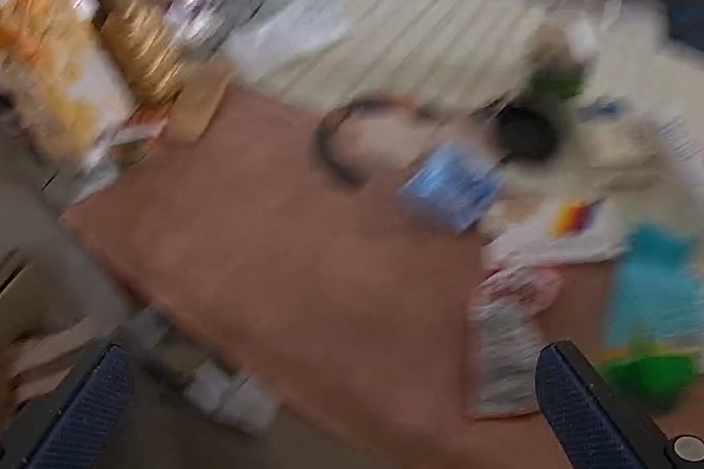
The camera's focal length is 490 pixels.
Q: In this photo, which way should my eyes move to go from the teal-and-green packet seen at (657, 321) to the blue packet seen at (448, 184), right or left?
A: left
Q: Would the silver-and-red wrapper appear on the right or left if this photo were shown mirrored?
A: left
Q: With a dark bar growing down from the image's top, would the silver-and-red wrapper stay uncovered longer than the blue packet seen at (448, 184)?
A: yes
Q: Suppose the blue packet seen at (448, 184) is rotated so it points at the teal-and-green packet seen at (657, 321). Does it then point right or left in the camera's view?
A: right
Q: Would swinging the camera left bring the silver-and-red wrapper closer to the middle of the image?
A: no
Q: Reading the photo as a north-up map, which of the blue packet seen at (448, 184) or the silver-and-red wrapper would you reach first when walking in from its northern edge?
A: the blue packet
